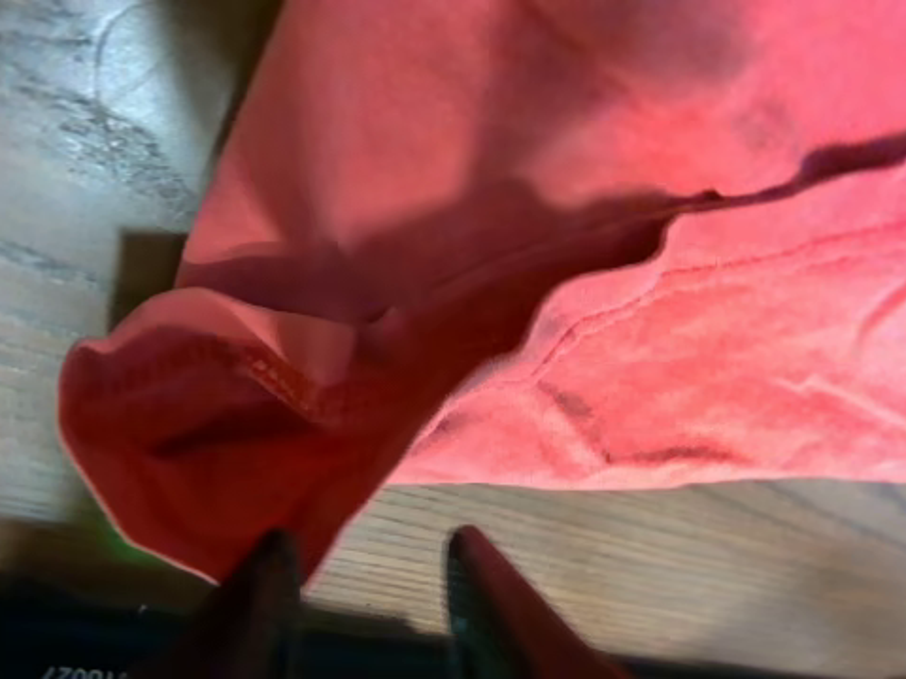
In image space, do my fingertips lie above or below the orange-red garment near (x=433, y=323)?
below

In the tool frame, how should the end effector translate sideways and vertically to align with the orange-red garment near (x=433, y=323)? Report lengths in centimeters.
1.2 centimeters to the right and 2.5 centimeters up

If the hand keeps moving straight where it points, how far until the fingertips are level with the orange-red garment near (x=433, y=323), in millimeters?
34 millimeters

